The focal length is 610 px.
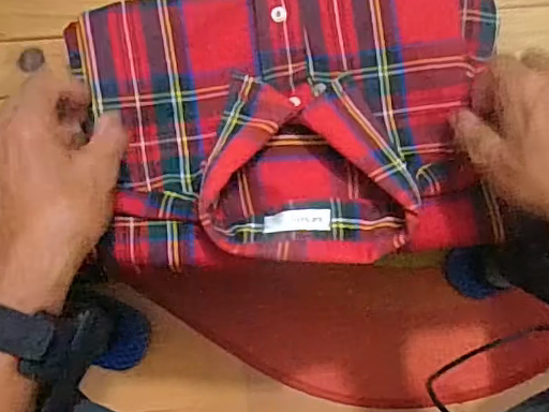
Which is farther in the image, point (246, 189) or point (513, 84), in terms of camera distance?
point (246, 189)

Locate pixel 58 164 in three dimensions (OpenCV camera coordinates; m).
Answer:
(-0.128, -0.025, 0.367)

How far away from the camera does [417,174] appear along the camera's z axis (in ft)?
1.50

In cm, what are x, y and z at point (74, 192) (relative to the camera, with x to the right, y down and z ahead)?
(-11.8, -0.8, 36.4)

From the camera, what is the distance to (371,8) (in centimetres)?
46.6

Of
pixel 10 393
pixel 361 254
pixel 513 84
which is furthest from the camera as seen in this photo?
pixel 361 254

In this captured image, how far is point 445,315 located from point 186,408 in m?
0.37

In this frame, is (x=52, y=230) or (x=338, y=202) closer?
(x=52, y=230)

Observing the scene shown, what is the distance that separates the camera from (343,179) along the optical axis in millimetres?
456

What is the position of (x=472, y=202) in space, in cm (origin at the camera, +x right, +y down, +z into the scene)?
(14.8, -0.3, 45.2)

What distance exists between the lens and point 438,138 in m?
0.46

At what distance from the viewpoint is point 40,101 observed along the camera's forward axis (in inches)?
15.20

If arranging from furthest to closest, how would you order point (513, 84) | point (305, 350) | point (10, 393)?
point (305, 350)
point (513, 84)
point (10, 393)

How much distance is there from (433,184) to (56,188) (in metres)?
0.27

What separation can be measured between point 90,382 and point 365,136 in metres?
0.56

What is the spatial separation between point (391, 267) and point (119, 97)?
501mm

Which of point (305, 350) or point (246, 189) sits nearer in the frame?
point (246, 189)

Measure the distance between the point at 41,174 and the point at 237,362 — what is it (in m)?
0.54

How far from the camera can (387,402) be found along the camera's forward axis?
0.82 meters

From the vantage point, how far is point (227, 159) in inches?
17.52

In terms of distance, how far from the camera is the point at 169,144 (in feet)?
1.54

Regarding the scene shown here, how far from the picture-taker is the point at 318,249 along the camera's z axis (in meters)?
0.43

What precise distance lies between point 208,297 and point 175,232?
1.327ft
